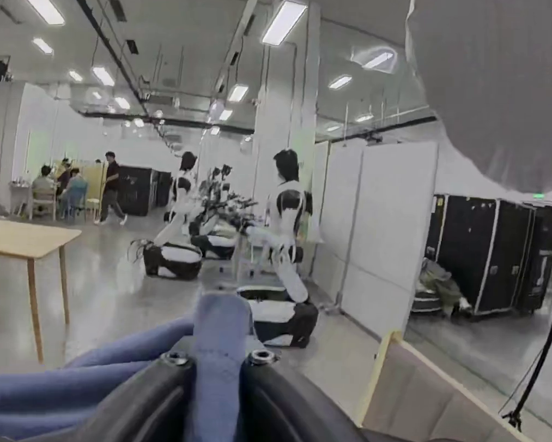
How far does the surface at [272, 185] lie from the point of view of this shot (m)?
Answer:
5.71 m
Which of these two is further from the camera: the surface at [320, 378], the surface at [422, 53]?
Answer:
the surface at [320, 378]
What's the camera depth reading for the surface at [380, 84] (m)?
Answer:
8.24 m
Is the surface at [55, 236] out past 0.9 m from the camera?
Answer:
yes
